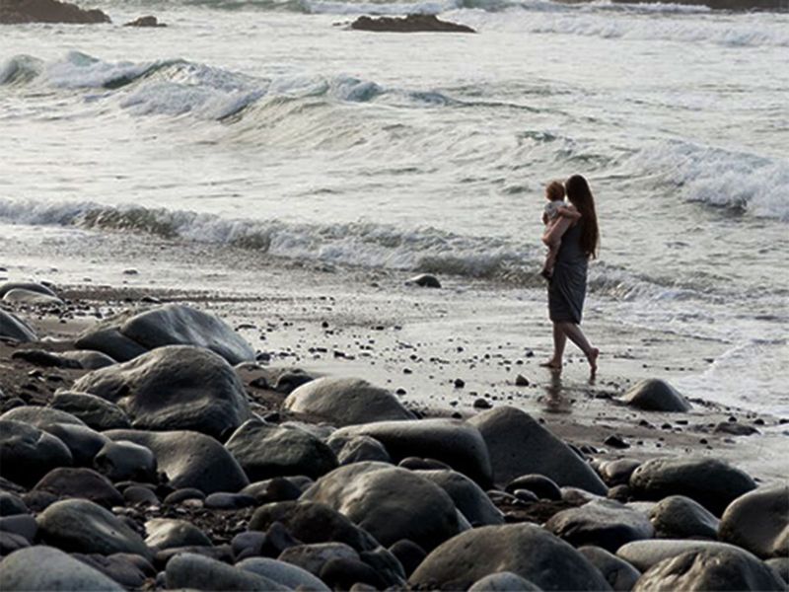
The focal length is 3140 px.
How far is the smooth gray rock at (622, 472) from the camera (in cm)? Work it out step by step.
Opposite edges: (598, 470), (640, 464)
Real span ≈ 19.6 cm
Span in pixels = √((640 − 598)² + (470 − 464)²) = 42 px
Distance = focal length × real span ÷ span in pixels = 3140 × 19.6 ÷ 42 = 1465.3 cm
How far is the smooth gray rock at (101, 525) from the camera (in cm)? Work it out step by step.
Opposite edges: (38, 530), (144, 540)
Real span ≈ 31.3 cm
Span in pixels = √((144 − 38)² + (540 − 530)²) = 106 px
Distance = focal length × real span ÷ span in pixels = 3140 × 31.3 ÷ 106 = 927.2 cm
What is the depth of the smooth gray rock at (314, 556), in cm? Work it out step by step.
Opposite edges: (279, 559), (357, 553)
Real span ≈ 23.7 cm
Span in pixels = √((357 − 279)² + (559 − 553)²) = 78 px
Distance = focal length × real span ÷ span in pixels = 3140 × 23.7 ÷ 78 = 954.1 cm
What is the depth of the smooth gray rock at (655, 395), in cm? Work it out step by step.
Opposite edges: (619, 401), (691, 407)
Real span ≈ 41.0 cm
Span in pixels = √((691 − 619)² + (407 − 401)²) = 72 px
Distance = focal length × real span ÷ span in pixels = 3140 × 41.0 ÷ 72 = 1788.1 cm
